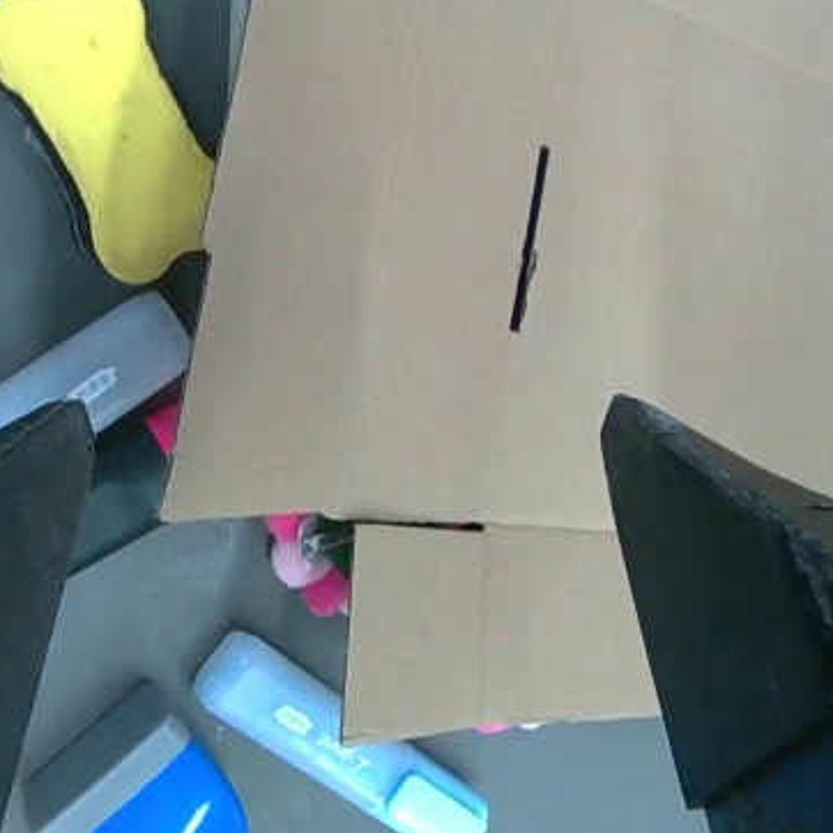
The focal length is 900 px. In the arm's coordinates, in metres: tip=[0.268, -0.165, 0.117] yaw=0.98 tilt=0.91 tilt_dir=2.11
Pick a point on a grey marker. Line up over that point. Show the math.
Grey marker: pixel (100, 367)
Going straight down, the gripper lands at: (206, 369)
Gap right in the image ≈ -0.020 m
Gap up in the image ≈ -0.001 m
Image right, in the arm's axes = (cos(yaw), sin(yaw)) = (cos(0.98), sin(0.98)) = (0.557, 0.830)
Image up, in the arm's axes = (-sin(yaw), cos(yaw)) = (-0.830, 0.557)
Move = gap right * image right + gap up * image up = -0.020 * (0.557, 0.830) + (-0.001) * (-0.830, 0.557) = (-0.010, -0.017) m
New position = tip + move = (0.268, -0.165) + (-0.010, -0.017) = (0.258, -0.182) m
Distance to move = sqrt((-0.010)^2 + (-0.017)^2) = 0.01972 m
Lined up before the move (within 0.02 m)? 0.01972 < 0.02, so yes
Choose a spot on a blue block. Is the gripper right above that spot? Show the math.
Blue block: pixel (127, 799)
Going straight down, the gripper lands at: (206, 369)
Gap right in the image ≈ -0.016 m
Gap up in the image ≈ -0.112 m
Image right, in the arm's axes = (cos(yaw), sin(yaw)) = (cos(0.98), sin(0.98)) = (0.557, 0.830)
Image up, in the arm's axes = (-sin(yaw), cos(yaw)) = (-0.830, 0.557)
Move = gap right * image right + gap up * image up = -0.016 * (0.557, 0.830) + (-0.112) * (-0.830, 0.557) = (0.084, -0.076) m
New position = tip + move = (0.268, -0.165) + (0.084, -0.076) = (0.352, -0.241) m
Distance to move = sqrt(0.084^2 + (-0.076)^2) = 0.113 m
Lined up (within 0.02 m)? 0.113 >= 0.02, so no
